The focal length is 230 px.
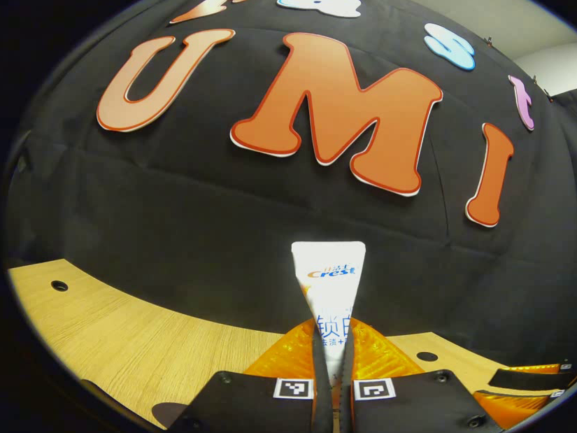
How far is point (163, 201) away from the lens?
0.375 metres

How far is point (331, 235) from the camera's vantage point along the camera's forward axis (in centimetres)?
40.1

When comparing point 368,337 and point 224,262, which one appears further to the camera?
point 224,262

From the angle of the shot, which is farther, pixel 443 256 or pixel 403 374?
pixel 443 256

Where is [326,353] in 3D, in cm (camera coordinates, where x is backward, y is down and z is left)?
(-9.7, 8.4, -1.6)

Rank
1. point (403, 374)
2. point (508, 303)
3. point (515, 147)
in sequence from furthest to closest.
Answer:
1. point (515, 147)
2. point (508, 303)
3. point (403, 374)

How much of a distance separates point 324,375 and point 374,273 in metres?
0.388

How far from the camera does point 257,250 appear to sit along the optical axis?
400 mm

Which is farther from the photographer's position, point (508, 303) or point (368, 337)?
point (508, 303)

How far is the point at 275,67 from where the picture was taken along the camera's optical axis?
0.342 meters

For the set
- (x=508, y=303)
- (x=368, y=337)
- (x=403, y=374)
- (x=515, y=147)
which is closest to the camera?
(x=403, y=374)

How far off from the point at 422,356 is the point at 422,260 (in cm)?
29.4

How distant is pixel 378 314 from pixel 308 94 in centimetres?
56.1

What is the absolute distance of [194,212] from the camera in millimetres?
382

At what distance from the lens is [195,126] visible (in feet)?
1.166

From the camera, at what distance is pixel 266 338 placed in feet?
1.455

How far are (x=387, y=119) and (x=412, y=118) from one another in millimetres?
63

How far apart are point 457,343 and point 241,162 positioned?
2.550 ft

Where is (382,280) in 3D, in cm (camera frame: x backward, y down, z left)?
(-42.7, 15.8, -19.6)

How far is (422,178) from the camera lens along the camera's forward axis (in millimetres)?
387

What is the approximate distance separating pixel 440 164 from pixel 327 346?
0.467 meters

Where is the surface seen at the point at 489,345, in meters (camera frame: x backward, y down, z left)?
(-0.326, 0.443, -0.547)

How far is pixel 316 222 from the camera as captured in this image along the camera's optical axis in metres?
0.396
